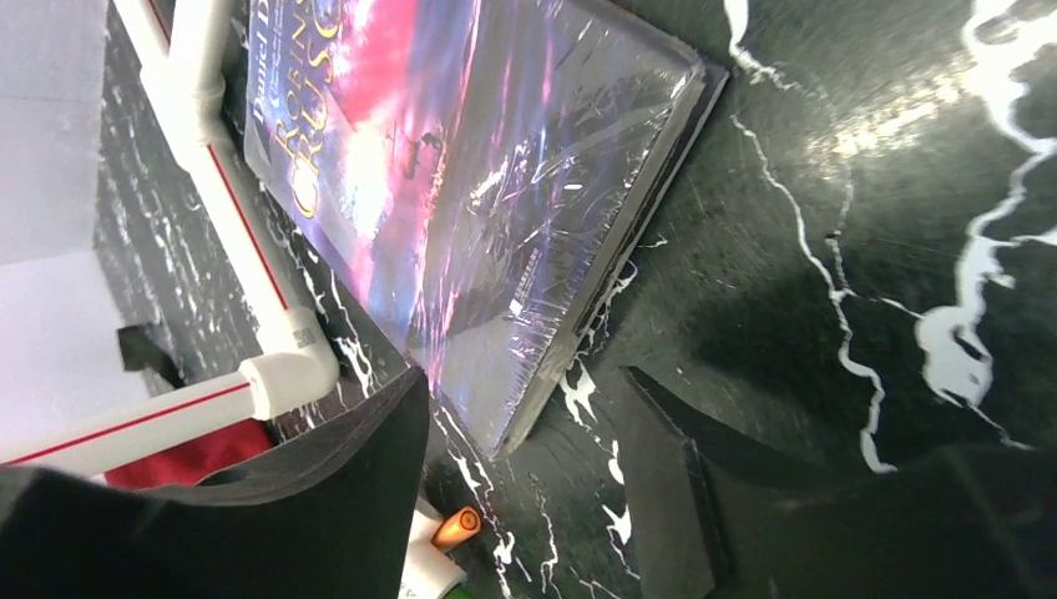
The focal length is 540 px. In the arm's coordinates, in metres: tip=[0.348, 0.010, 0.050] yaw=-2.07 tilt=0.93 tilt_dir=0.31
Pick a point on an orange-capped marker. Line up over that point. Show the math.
Orange-capped marker: pixel (460, 527)
Spot straight below the gripper: (601, 341)
Gap right in the picture ≈ -0.070 m
Gap up in the picture ≈ -0.106 m
Picture right, in the arm's axes = (cos(yaw), sin(yaw)) = (cos(-2.07), sin(-2.07)) = (-0.479, -0.878)
Picture up, in the arm's axes = (-sin(yaw), cos(yaw)) = (0.878, -0.479)
Move = gap right * picture right + gap up * picture up = -0.070 * (-0.479, -0.878) + (-0.106) * (0.878, -0.479) = (-0.060, 0.112) m
New position = tip + move = (0.348, 0.010) + (-0.060, 0.112) = (0.288, 0.122) m
Distance to move = sqrt((-0.060)^2 + 0.112^2) = 0.127 m
Lined up to begin with (within 0.02 m)? 0.127 >= 0.02, so no
